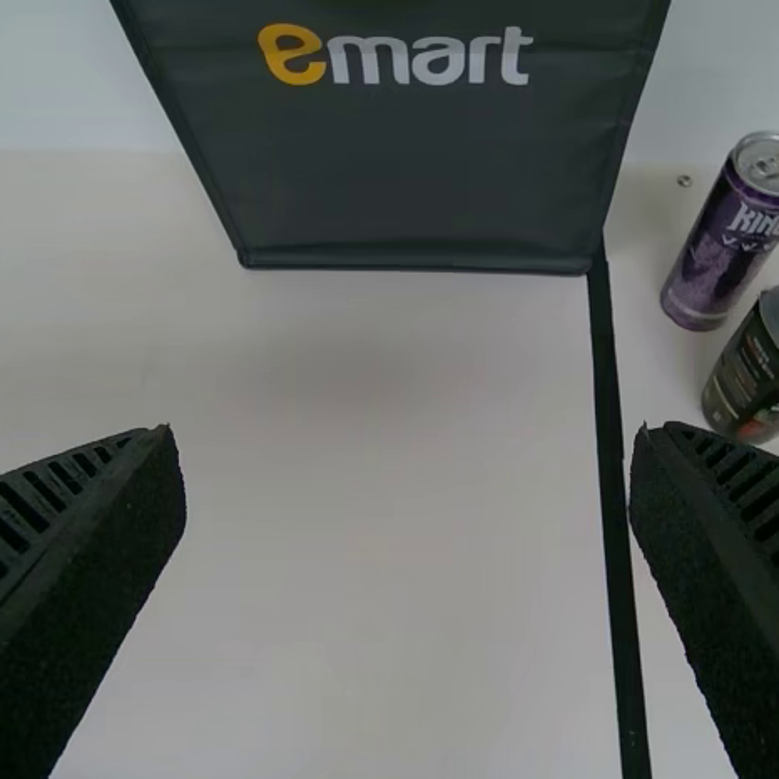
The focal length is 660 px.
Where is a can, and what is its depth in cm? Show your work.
Position in the image: (771, 174)
Edges: (704, 209), (770, 252)
Apparent span = sqrt((770 - 704)^2 + (252 - 209)^2) = 79 px
Real span ≈ 5.2 cm
Depth = focal length * real span / apparent span = 660 * 5.2 / 79 = 43.4 cm
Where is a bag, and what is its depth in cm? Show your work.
Position in the image: (407, 134)
Edges: (181, 137), (626, 137)
Apparent span = 626 - 181 = 445 px
Real span ≈ 28.8 cm
Depth = focal length * real span / apparent span = 660 * 28.8 / 445 = 42.7 cm
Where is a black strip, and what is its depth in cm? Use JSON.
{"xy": [607, 388], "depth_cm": 50.2}
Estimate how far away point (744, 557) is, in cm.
7.9
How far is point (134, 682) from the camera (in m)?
0.408
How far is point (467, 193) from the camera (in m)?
0.469
